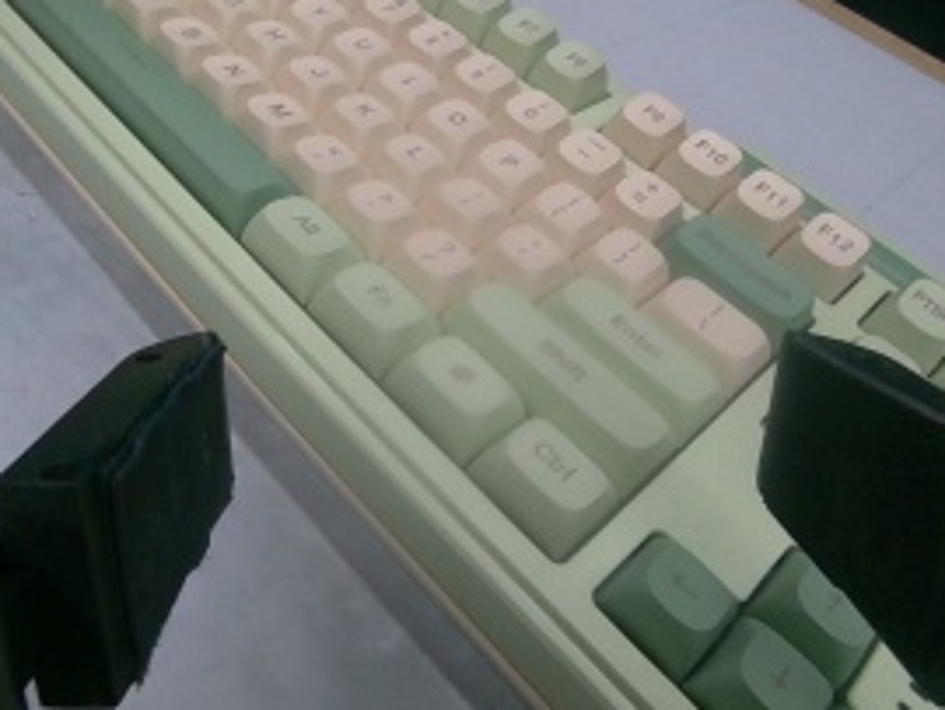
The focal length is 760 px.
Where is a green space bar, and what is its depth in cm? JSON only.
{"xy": [204, 148], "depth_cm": 16.8}
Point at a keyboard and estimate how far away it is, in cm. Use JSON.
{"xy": [502, 271], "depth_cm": 16.5}
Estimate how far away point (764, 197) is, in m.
0.19
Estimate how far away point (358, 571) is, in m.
0.14
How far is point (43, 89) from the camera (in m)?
0.18
